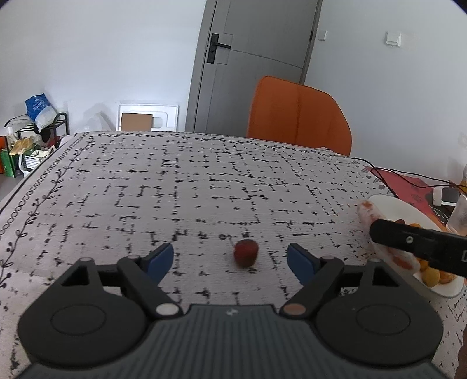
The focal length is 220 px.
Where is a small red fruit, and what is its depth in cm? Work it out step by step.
Location: (245, 253)
Endpoints: (234, 252), (257, 254)
Apparent size = sqrt((257 - 234)^2 + (254 - 252)^2) = 23 px
Physical size: about 2.0 cm
Distance = focal length * physical size / apparent size = 220 * 2.0 / 23 = 19.1 cm
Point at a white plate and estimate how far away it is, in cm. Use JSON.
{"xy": [393, 208], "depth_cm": 28.3}
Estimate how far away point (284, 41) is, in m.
1.331
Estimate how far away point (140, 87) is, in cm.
134.7
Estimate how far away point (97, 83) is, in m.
1.231
